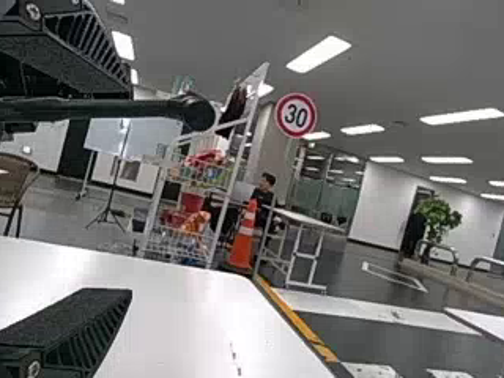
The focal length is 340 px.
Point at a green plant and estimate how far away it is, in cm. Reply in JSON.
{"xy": [443, 219], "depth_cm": 651.0}
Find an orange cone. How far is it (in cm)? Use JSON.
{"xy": [237, 263], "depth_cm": 353.1}
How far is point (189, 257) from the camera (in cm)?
131.6
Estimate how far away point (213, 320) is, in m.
0.553
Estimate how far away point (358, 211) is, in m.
6.642
